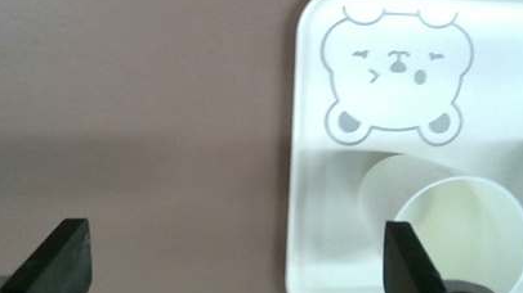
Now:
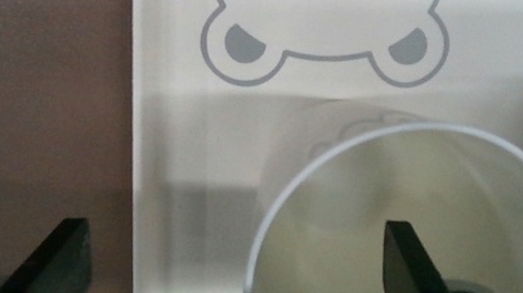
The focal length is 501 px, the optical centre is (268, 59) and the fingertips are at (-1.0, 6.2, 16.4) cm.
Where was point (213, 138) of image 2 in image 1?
[330, 174]
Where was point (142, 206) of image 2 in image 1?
[293, 213]
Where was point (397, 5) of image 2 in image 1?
[434, 100]
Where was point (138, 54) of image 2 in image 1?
[296, 129]
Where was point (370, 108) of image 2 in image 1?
[418, 159]
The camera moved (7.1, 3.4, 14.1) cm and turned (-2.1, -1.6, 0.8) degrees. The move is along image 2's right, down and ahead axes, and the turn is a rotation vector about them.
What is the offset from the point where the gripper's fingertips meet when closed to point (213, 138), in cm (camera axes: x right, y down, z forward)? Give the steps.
Match in image 1: (330, 174)
Lens distortion: small
Without the rotation = (330, 174) rotated by (2.1, 1.6, -0.8) degrees = (345, 154)
Parallax in x = 345 − 213 = 132 px
Pixels from centre = 345 − 268 = 77 px
Depth = (focal length × move right − pixels from centre × move ahead) / parallax = (501 × 7.1 − 77 × 14.1) / 132 = (3557.1 − 1085.7) / 132 = 2471.4 / 132 = 18.7 cm
Right of the camera = (x − centre x) × depth / focal length = (213 − 268) × 18.7 / 501 = -2.1 cm
Down from the camera = (y − centre y) × depth / focal length = (138 − 59) × 18.7 / 501 = 2.9 cm
Offset = (right, down, depth) − fingertips = (-2.1, 2.9, 18.7) − (-1.0, 6.2, 16.4) = (-1.1, -3.3, 2.3) cm
Would closing now pinch that exact spot? no
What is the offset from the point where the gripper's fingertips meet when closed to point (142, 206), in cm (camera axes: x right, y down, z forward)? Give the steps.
Match in image 1: (293, 213)
Lens distortion: small
Without the rotation = (293, 213) rotated by (2.1, 1.6, -0.8) degrees = (309, 193)
Parallax in x = 309 − 142 = 167 px
Pixels from centre = 309 − 268 = 41 px
Depth = (focal length × move right − pixels from centre × move ahead) / parallax = (501 × 7.1 − 41 × 14.1) / 167 = (3557.1 − 578.1) / 167 = 2979 / 167 = 17.8 cm
Right of the camera = (x − centre x) × depth / focal length = (142 − 268) × 17.8 / 501 = -4.5 cm
Down from the camera = (y − centre y) × depth / focal length = (206 − 59) × 17.8 / 501 = 5.2 cm
Offset = (right, down, depth) − fingertips = (-4.5, 5.2, 17.8) − (-1.0, 6.2, 16.4) = (-3.5, -1.0, 1.4) cm
Would closing now pinch that exact spot? maybe
